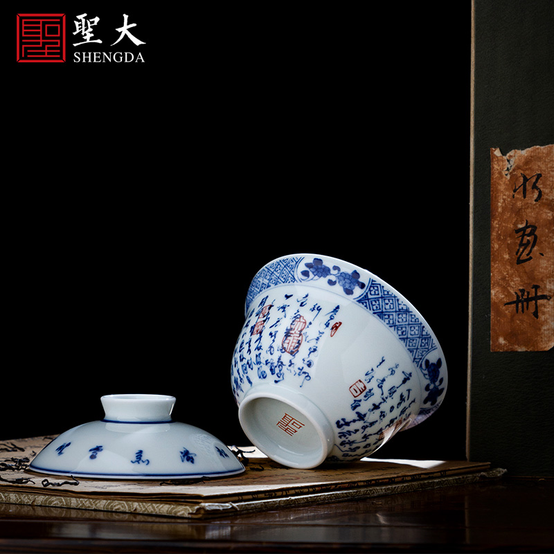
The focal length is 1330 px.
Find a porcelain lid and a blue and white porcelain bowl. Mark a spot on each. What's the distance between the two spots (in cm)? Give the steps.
Porcelain lid: at (137, 444), depth ≈ 55.0 cm
Blue and white porcelain bowl: at (331, 362), depth ≈ 58.2 cm
Difference in the image plane ≈ 8.8 cm
Depth difference = 58.2 − 55.0 = 3.2 cm
Total distance = √(difference in the image plane² + depth difference²) = √(8.8² + 3.2²) = 9.4 cm
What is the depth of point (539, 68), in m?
0.643
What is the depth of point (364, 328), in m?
0.588
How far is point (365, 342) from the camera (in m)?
0.586
